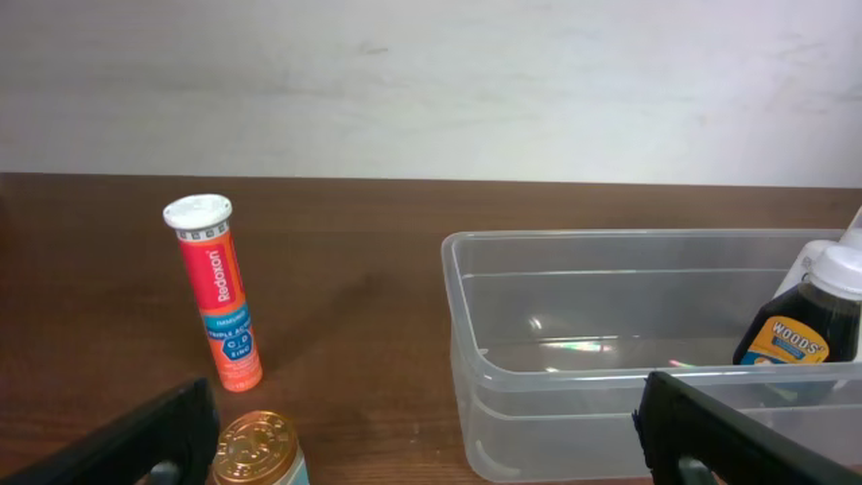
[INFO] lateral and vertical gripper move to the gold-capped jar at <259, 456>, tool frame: left by 8.2 centimeters, then down by 11.0 centimeters
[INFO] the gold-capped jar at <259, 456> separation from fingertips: 15.4 centimeters
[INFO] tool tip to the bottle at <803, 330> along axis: 15.6 centimeters
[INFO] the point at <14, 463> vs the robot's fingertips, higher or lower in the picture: lower
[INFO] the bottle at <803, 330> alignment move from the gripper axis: right by 24.0 centimeters, then down by 10.1 centimeters
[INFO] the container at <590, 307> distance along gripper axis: 21.4 centimeters
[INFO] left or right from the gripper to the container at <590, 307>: right
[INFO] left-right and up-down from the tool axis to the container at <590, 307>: right by 12.4 centimeters, then down by 12.3 centimeters
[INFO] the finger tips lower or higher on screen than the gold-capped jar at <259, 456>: higher
